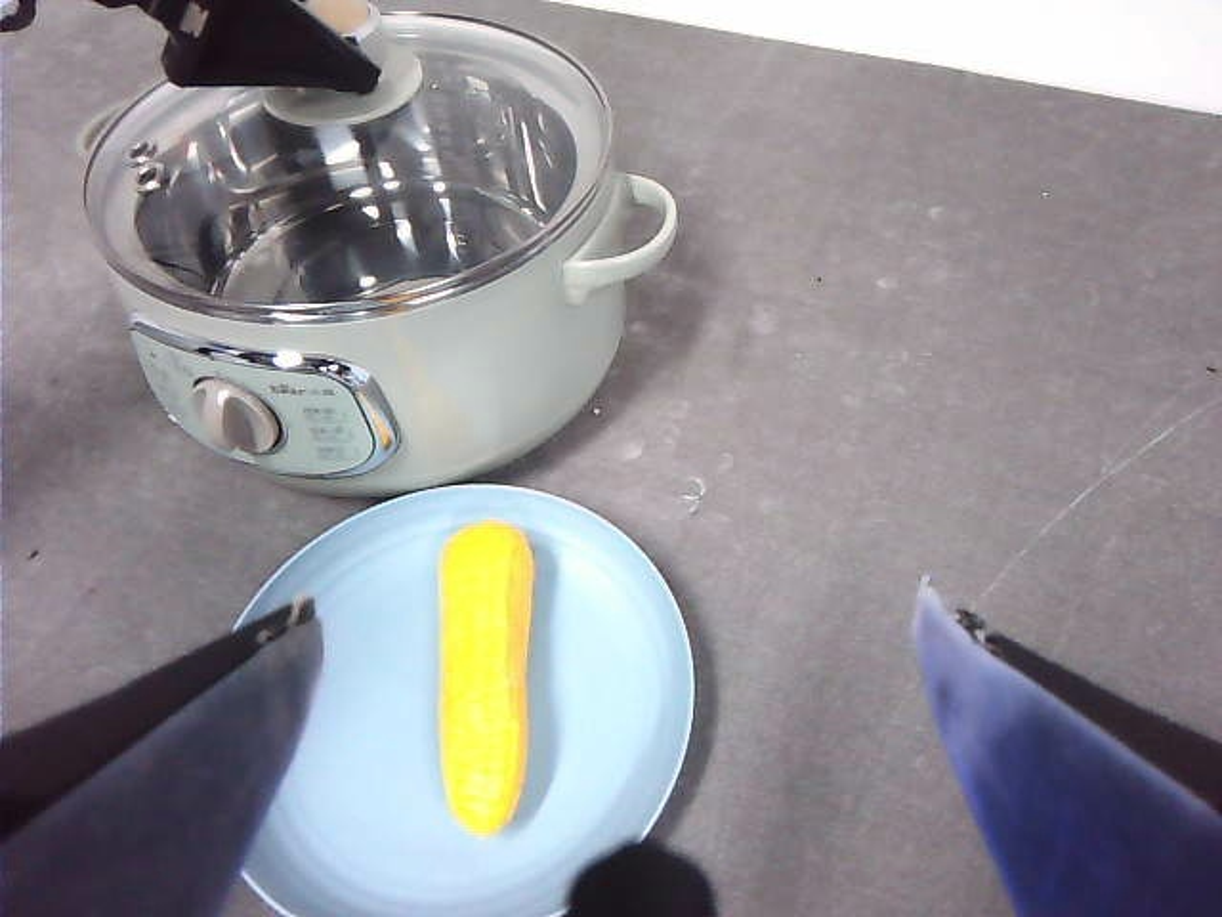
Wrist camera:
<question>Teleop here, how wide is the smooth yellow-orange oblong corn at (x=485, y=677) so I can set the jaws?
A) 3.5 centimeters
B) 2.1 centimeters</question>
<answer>A) 3.5 centimeters</answer>
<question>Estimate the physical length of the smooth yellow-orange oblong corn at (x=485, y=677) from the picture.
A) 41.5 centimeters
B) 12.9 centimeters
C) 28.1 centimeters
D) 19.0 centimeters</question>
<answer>B) 12.9 centimeters</answer>
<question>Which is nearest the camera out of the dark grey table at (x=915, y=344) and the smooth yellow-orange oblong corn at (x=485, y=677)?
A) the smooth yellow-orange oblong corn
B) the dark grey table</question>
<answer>A) the smooth yellow-orange oblong corn</answer>
